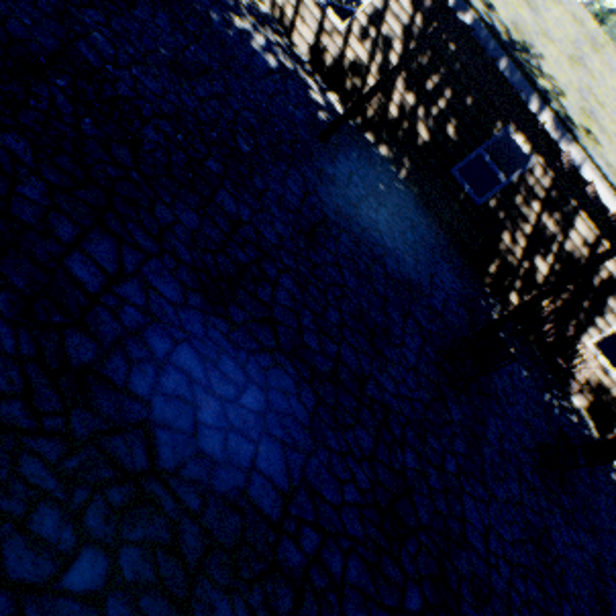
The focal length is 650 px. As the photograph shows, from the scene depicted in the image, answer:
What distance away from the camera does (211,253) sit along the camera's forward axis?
23.8 feet

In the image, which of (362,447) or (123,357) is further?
(362,447)

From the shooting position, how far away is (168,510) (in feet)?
16.0

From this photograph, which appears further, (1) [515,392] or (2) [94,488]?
(1) [515,392]

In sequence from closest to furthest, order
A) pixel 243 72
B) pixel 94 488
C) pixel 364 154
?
1. pixel 94 488
2. pixel 243 72
3. pixel 364 154

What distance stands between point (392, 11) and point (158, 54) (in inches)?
272

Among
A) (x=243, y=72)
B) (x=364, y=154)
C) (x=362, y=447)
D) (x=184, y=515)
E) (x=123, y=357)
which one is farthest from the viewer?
(x=364, y=154)

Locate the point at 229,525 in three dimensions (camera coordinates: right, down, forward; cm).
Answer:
(-62, 171, 524)

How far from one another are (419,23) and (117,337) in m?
11.3

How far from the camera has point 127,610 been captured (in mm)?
4213

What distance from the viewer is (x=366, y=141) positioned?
14618 millimetres

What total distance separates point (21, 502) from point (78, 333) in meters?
1.49

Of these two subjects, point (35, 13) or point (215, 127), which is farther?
point (215, 127)

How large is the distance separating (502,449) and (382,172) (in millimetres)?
6651

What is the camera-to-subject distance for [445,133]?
14449 mm

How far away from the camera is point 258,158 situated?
381 inches

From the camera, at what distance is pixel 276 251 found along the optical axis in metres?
8.43

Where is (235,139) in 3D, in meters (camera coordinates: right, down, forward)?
(-1.05, -2.47, 9.46)

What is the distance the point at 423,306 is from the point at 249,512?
6.54m

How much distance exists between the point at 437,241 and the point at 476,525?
7377mm

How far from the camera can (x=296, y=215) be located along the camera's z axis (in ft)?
31.3

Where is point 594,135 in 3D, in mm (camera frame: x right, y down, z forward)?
(6486, -3914, 14545)

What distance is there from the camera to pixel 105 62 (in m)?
7.93
